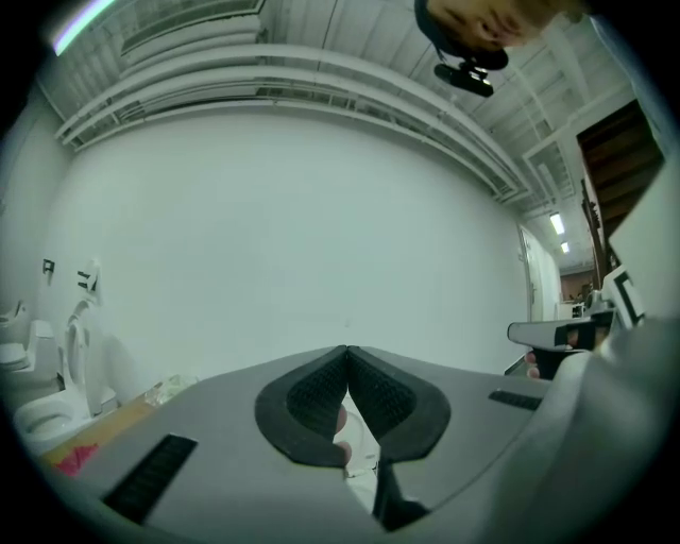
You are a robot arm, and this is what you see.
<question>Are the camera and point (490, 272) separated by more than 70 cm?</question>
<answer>yes</answer>
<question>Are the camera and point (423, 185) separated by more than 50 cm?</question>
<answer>yes</answer>
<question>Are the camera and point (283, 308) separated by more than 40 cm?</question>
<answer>yes</answer>
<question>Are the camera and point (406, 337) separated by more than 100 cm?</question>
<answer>no</answer>
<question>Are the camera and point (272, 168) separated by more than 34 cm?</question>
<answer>yes</answer>
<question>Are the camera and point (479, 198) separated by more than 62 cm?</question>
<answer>yes</answer>
